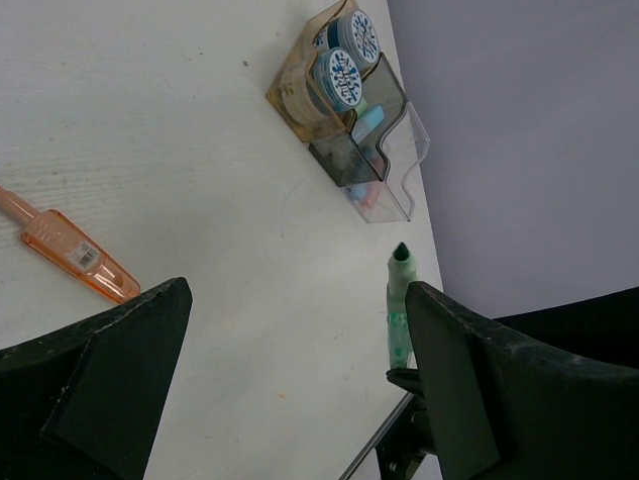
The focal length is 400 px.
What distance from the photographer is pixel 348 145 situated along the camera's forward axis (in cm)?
44.5

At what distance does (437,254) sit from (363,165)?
16.29 inches

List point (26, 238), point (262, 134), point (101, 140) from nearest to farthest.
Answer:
point (26, 238) < point (101, 140) < point (262, 134)

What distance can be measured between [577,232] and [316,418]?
536 mm

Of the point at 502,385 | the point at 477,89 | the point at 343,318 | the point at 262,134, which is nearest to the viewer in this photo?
the point at 502,385

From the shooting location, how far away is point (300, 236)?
45.2cm

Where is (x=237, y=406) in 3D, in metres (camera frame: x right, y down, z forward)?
(-0.075, 0.153, 0.360)

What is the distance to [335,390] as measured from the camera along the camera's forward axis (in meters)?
0.476

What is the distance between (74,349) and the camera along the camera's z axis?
8.1 cm

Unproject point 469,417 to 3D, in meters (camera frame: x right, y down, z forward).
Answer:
(0.035, 0.041, 0.091)

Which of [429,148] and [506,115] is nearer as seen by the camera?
[506,115]

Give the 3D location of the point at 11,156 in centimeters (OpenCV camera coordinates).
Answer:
(-19.2, -5.2, 24.1)

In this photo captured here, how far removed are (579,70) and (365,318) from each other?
503mm

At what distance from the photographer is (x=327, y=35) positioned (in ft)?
1.486

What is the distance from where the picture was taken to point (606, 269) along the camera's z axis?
2.167ft

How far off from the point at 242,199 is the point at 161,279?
0.380 feet

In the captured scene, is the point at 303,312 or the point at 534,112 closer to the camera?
the point at 303,312

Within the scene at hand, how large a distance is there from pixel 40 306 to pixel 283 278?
226 millimetres

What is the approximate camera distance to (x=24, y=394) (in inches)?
2.55

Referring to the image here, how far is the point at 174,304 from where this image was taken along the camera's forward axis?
0.437 ft

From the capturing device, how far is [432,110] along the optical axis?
0.749 metres

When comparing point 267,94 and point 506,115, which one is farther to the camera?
point 506,115

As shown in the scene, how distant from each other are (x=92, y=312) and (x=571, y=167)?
0.706 metres
